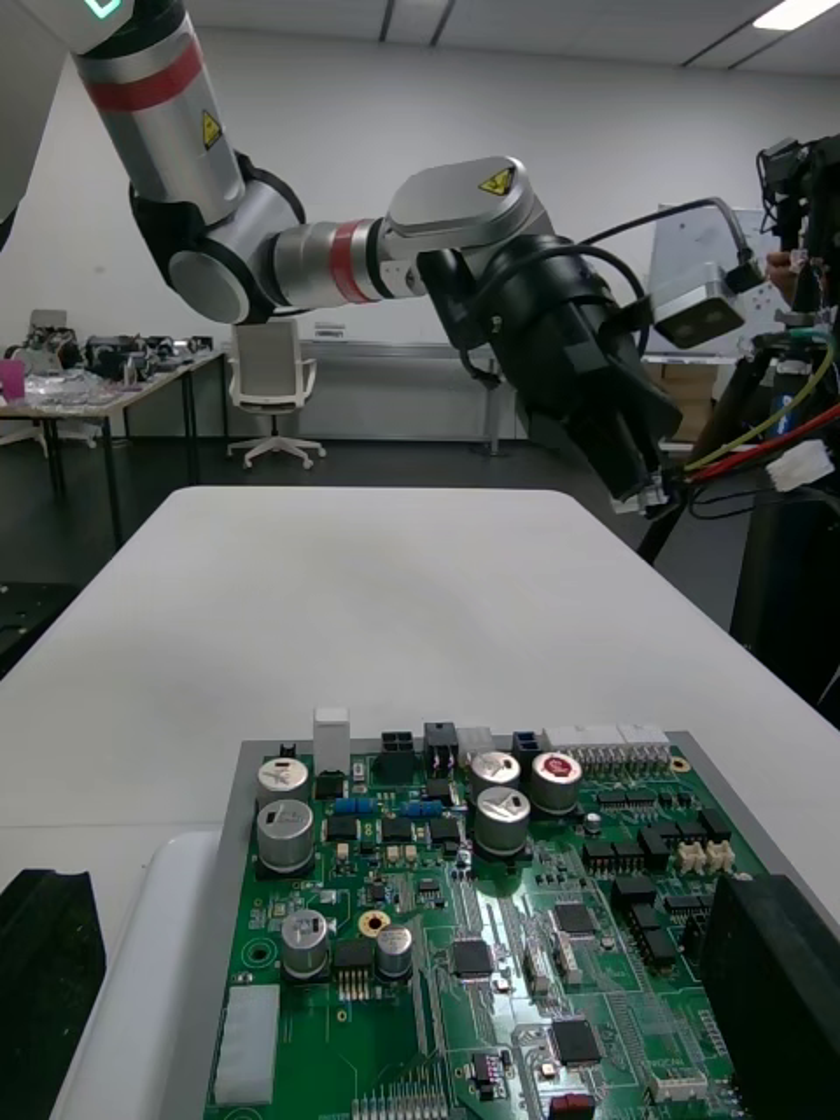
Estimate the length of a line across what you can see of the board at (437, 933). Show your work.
Physical size: about 13.2 cm
Edge pixels: (235, 933), (685, 933)
Size in pixels = 685 - 235 = 450 px
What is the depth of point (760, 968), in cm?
8.4
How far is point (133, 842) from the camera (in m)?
0.42
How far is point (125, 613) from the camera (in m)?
0.73
